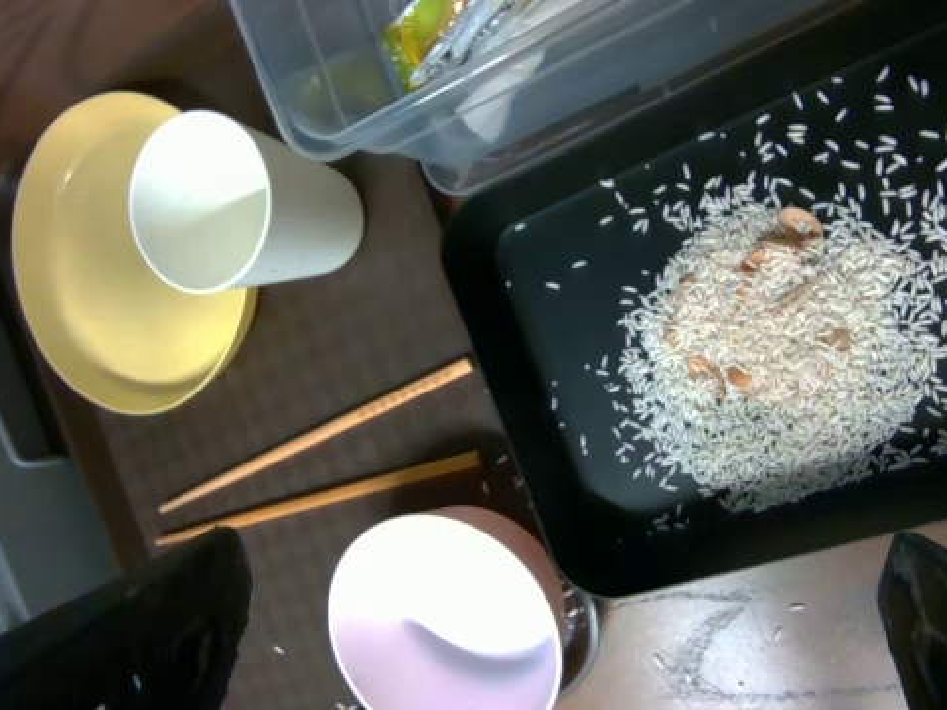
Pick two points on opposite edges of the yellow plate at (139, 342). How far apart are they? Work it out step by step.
True size: about 18.1 cm
Edge pixels: (59, 117), (182, 402)
Apparent size = sqrt((182 - 59)^2 + (402 - 117)^2) = 310 px
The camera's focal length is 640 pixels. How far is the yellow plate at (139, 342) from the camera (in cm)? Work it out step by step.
Depth = focal length * true size / apparent size = 640 * 18.1 / 310 = 37.4 cm
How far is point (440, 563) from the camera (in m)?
0.33
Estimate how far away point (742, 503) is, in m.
0.29
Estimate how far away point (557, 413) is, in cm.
31.6
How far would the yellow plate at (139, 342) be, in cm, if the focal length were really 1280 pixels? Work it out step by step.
Depth = focal length * true size / apparent size = 1280 * 18.1 / 310 = 74.7 cm
